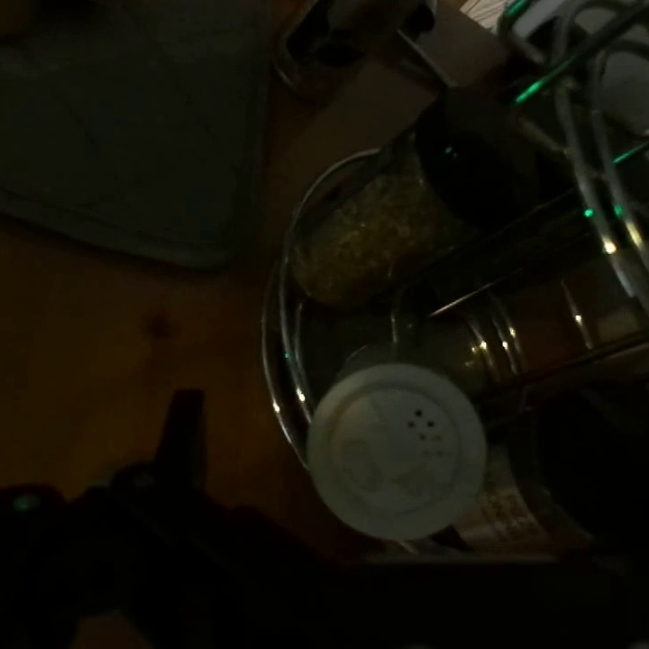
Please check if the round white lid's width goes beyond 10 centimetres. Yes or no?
No
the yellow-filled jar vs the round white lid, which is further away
The yellow-filled jar
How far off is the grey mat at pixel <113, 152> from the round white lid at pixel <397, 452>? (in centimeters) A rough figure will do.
Roughly 16 centimetres
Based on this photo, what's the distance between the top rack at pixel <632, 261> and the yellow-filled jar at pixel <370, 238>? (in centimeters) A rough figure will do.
Roughly 9 centimetres
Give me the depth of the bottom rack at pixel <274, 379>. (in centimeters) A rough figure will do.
Roughly 24 centimetres
